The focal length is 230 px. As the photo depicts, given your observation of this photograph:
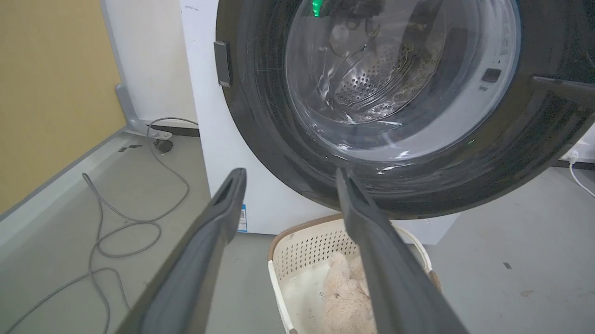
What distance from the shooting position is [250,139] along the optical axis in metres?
0.414

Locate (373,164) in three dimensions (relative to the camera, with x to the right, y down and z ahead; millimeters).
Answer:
(160, 4, 466)

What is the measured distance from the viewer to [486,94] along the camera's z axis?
38.5 centimetres

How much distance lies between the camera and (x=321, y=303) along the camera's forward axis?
0.517 metres

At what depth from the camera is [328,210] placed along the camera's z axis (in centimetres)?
56.0

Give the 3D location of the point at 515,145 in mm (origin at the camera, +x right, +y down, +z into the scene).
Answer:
(374, -29, 368)

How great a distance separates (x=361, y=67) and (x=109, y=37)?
963mm

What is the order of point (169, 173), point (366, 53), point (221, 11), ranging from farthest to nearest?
point (169, 173)
point (366, 53)
point (221, 11)

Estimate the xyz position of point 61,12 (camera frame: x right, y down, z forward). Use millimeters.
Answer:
(-701, -454, 624)

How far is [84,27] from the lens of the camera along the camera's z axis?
71.2 cm

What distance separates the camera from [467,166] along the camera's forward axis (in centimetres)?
41.9

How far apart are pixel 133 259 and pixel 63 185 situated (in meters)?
0.416

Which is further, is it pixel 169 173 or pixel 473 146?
pixel 169 173

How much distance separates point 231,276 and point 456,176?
0.552 m

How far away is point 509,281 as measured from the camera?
1.948 feet

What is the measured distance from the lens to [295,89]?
0.408 m

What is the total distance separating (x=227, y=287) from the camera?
0.544 meters

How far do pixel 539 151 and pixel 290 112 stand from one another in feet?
1.343

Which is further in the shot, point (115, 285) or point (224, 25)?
point (115, 285)

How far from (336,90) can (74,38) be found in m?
0.867

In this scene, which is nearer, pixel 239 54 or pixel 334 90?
pixel 239 54

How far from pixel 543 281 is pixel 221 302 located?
877mm

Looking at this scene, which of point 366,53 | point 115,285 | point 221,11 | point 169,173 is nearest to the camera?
point 221,11
